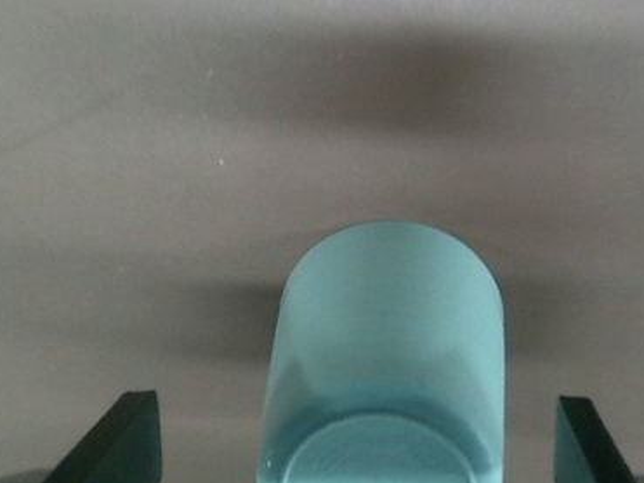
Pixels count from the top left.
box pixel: No box in this image
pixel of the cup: (389, 409)
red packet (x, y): Not found
